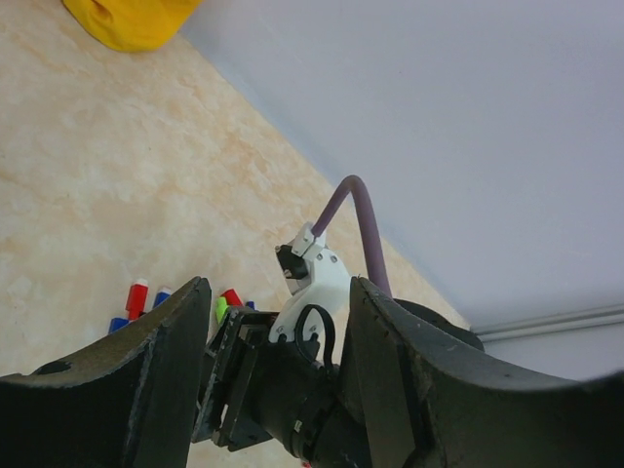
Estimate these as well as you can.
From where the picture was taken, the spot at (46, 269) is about 0.33 metres away.
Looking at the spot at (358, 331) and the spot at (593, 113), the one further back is the spot at (593, 113).
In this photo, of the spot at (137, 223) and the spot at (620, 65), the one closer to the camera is the spot at (137, 223).
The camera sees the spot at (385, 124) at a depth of 0.61 metres.
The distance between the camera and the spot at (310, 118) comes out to 0.62 metres.
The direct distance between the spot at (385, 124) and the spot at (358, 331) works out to 0.52 metres.
